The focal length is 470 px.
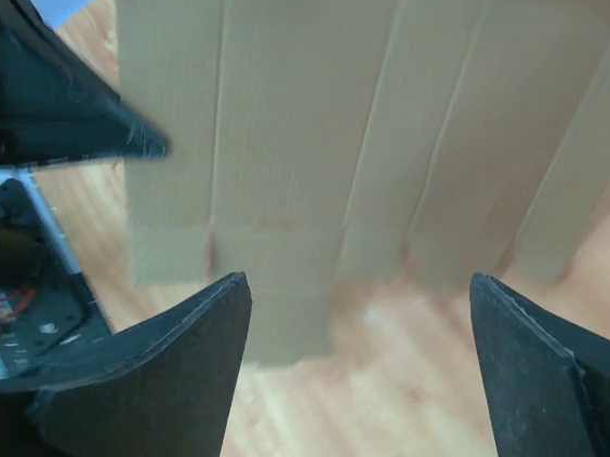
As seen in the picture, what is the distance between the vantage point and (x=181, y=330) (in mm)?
100

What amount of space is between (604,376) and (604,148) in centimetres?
28.2

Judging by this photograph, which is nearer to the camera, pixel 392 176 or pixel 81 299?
pixel 392 176

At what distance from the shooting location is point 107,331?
0.481 metres

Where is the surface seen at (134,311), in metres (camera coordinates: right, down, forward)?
(-0.165, 0.082, 0.477)

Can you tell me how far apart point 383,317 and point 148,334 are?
12.61 inches

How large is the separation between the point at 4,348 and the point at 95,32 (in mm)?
366

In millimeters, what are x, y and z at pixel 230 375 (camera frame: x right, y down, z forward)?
(-20, 41, 131)

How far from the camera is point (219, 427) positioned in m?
0.122

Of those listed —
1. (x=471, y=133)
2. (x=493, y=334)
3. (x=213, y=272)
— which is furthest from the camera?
(x=213, y=272)

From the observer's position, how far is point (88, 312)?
488 millimetres

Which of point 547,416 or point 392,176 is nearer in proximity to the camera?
point 547,416

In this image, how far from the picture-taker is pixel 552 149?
0.937 ft

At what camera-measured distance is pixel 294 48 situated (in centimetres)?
23.9

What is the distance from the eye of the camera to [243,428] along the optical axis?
1.364 ft

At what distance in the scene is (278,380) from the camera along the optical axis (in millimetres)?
415

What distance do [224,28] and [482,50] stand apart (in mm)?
135

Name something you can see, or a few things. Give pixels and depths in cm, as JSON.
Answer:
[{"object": "creased panels", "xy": [339, 136], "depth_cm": 27.3}]
